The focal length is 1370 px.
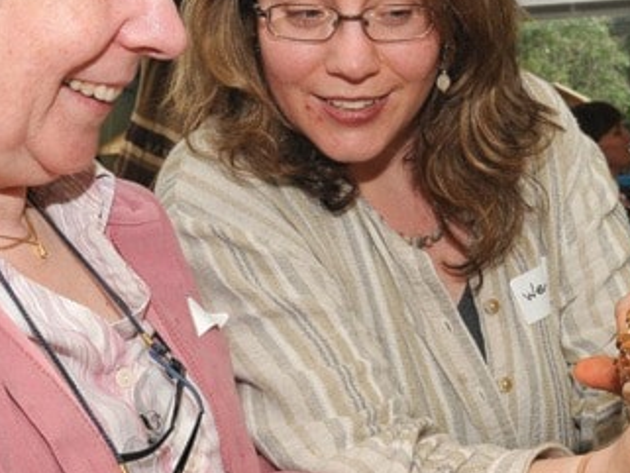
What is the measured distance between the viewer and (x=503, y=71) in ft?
5.43

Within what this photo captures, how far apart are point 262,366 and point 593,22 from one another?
22.2 feet

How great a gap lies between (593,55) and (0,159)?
276 inches

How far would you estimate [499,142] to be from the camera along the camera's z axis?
5.42 ft

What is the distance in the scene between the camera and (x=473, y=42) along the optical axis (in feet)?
5.29

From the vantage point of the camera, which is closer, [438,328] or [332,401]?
[332,401]

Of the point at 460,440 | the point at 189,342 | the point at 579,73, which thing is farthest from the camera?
the point at 579,73

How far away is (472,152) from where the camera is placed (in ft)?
5.38

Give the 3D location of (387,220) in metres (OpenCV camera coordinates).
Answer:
(0.09, -0.02, 1.62)

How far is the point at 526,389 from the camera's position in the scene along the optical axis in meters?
1.61

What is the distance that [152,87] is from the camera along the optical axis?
94.8 inches

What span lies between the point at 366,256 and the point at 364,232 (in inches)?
1.3

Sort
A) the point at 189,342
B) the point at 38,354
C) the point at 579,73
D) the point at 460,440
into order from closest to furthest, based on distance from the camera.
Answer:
the point at 38,354
the point at 189,342
the point at 460,440
the point at 579,73

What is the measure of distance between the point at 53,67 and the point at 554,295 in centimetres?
82

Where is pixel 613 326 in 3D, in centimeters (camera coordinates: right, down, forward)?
(36, 11, 164)

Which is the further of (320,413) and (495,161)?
(495,161)

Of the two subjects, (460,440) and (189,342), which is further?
(460,440)

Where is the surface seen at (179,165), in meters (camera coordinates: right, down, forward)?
(-0.15, -0.08, 1.53)

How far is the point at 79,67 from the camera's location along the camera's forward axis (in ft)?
3.55

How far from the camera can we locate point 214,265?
1.42m

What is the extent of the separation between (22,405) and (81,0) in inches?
12.2

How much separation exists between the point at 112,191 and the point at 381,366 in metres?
0.33

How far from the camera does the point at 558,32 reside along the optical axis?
25.7ft
